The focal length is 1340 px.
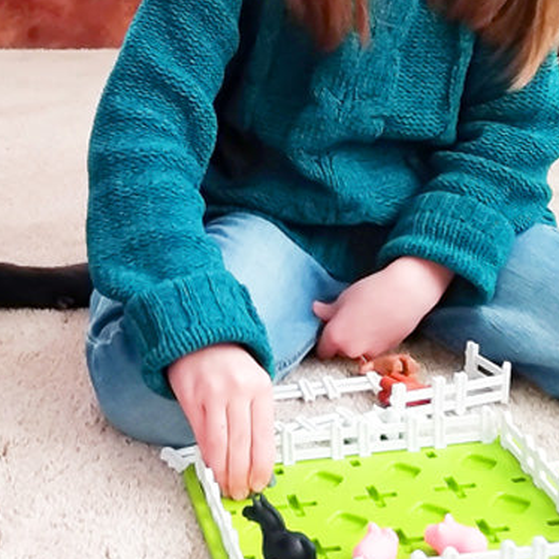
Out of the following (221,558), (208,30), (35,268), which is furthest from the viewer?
(35,268)

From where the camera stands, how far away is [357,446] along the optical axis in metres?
1.00

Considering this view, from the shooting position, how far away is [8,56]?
2325 mm

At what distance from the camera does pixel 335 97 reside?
109cm

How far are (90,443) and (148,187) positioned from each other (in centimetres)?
21

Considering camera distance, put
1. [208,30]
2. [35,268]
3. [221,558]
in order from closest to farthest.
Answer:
[221,558] → [208,30] → [35,268]

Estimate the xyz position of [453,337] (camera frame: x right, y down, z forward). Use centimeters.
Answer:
(15, 5, 118)

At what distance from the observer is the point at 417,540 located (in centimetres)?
90

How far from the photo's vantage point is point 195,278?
3.03 feet

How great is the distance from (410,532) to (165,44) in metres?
0.41

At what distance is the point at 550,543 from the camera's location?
2.90 ft

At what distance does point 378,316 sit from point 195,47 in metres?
0.27

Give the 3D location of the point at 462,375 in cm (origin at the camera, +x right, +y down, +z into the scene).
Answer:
(14, 7, 107)

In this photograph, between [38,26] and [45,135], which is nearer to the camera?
[45,135]

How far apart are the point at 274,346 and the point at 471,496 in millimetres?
226

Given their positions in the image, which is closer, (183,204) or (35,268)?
(183,204)

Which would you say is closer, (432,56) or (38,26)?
(432,56)

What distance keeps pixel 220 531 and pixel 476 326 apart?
0.34m

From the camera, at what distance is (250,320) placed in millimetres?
919

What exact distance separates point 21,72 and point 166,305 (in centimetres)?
138

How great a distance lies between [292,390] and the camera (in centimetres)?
111

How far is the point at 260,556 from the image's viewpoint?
2.85 feet

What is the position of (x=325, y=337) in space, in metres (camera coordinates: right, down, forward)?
(0.04, 0.05, 1.15)
